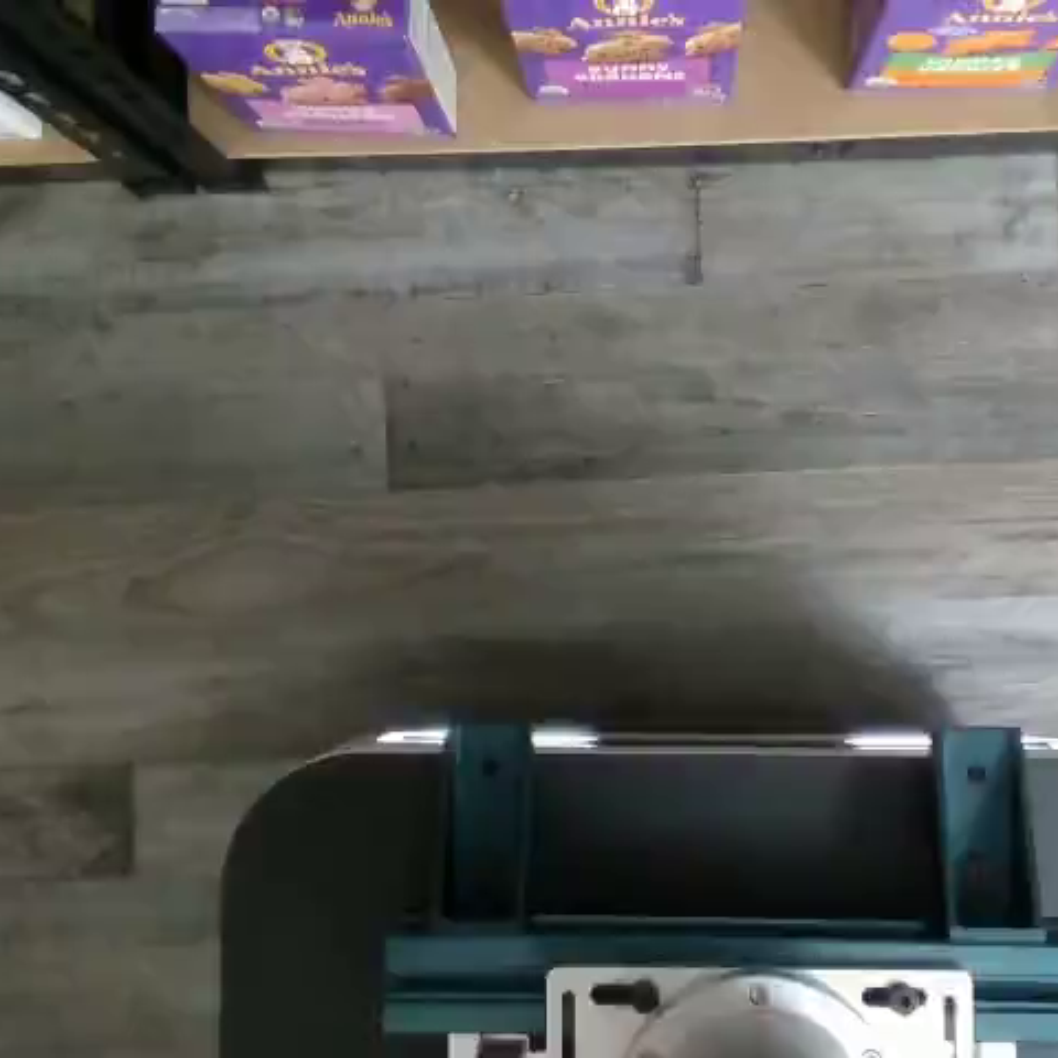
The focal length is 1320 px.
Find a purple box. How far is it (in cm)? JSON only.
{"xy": [583, 49], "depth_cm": 81.9}
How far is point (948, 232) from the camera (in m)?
0.99
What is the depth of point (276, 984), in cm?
65.4
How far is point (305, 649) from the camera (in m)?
0.99
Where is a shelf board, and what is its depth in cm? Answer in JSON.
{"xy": [794, 100], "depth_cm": 92.1}
